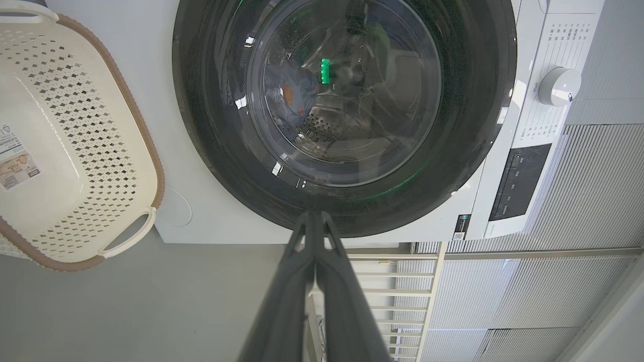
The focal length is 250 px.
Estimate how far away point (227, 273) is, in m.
0.888
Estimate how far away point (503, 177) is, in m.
0.391
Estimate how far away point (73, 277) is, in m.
0.383
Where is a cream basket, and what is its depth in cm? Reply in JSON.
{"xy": [76, 151], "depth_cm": 38.9}
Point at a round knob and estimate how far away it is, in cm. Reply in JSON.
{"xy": [560, 86], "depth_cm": 30.7}
